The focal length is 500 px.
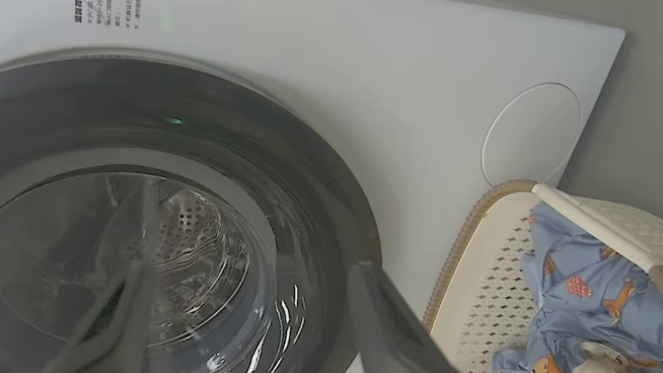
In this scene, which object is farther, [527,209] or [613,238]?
[527,209]

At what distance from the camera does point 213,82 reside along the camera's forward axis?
1.127 feet

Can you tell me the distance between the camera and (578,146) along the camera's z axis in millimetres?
583

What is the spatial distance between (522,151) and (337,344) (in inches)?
10.39

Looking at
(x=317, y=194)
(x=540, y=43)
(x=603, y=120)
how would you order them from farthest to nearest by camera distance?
(x=603, y=120) → (x=540, y=43) → (x=317, y=194)

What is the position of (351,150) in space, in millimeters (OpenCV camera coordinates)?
(15, -32, 461)

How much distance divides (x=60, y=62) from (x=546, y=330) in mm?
488

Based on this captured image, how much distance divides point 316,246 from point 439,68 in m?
0.184

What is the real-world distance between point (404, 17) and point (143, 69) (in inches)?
8.53

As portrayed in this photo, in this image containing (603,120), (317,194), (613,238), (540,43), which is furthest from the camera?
(603,120)

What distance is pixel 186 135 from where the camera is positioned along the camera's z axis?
0.362 m

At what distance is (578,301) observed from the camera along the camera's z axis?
446mm

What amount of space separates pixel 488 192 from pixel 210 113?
26.8 centimetres

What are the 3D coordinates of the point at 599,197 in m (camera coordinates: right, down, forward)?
(0.263, 0.013, 0.552)

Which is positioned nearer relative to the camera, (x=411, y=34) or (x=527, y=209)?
(x=411, y=34)

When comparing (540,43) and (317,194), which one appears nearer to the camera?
(317,194)

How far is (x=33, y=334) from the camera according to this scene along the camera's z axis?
0.449 metres

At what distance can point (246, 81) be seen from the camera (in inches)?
14.48

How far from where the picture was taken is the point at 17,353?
1.445ft

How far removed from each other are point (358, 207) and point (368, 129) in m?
0.073

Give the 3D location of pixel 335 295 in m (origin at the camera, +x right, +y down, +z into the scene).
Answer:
(0.002, 0.104, 0.479)

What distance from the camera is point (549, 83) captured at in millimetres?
509

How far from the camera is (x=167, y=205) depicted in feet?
1.524
